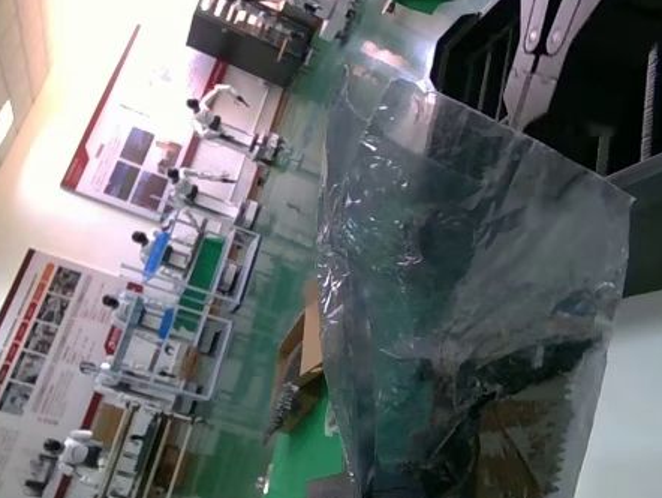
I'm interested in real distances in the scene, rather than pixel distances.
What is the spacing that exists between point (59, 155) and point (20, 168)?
48.6 cm

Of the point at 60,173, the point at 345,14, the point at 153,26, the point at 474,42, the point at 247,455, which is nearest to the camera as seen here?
the point at 474,42

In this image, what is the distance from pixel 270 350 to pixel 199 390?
74.81 inches

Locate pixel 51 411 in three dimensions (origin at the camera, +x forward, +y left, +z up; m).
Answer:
(6.971, 3.323, -1.935)

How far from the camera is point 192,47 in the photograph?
834.7cm

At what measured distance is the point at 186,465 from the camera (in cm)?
646.7

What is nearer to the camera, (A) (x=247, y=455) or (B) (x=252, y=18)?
(A) (x=247, y=455)

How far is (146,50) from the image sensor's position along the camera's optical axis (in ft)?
26.710

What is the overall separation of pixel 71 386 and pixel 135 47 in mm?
4569

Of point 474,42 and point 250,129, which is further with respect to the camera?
point 250,129

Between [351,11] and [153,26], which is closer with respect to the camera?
[351,11]

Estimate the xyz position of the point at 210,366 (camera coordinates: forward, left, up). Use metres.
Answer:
(6.641, 1.359, -1.328)

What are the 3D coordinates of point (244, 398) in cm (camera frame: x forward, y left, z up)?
(532.6, 77.9, -135.1)

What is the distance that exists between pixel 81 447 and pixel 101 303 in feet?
5.979

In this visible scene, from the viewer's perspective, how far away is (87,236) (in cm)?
745.6

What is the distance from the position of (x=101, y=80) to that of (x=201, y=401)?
14.678 ft

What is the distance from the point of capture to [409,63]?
403.4 centimetres

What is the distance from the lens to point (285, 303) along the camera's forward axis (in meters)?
5.122

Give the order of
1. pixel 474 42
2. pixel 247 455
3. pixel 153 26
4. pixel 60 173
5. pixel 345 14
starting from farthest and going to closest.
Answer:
pixel 153 26 → pixel 60 173 → pixel 345 14 → pixel 247 455 → pixel 474 42

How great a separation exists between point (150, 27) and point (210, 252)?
371.0 centimetres

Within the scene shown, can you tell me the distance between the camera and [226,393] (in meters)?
6.023

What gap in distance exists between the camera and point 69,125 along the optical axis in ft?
25.038

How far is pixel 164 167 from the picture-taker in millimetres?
7928
